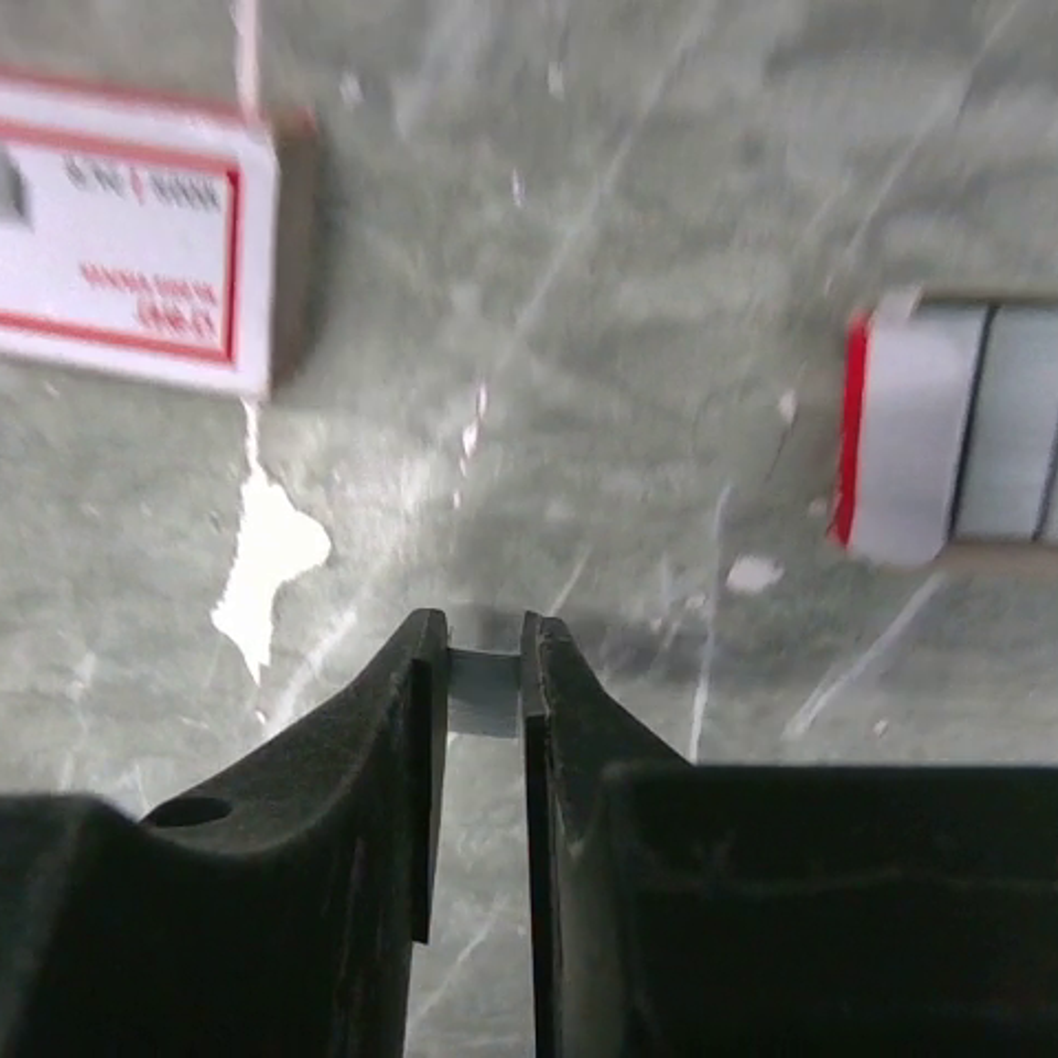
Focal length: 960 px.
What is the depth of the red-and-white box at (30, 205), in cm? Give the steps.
Real span ≈ 3.8 cm
Edges: (6, 353), (52, 79)
Span in the image = √((52 - 6)² + (353 - 79)²) = 278 px
Distance = focal length × real span / span in the image = 960 × 3.8 / 278 = 13.1 cm
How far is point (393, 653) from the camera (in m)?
0.129
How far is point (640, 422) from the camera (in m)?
0.150
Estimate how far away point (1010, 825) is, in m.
0.034
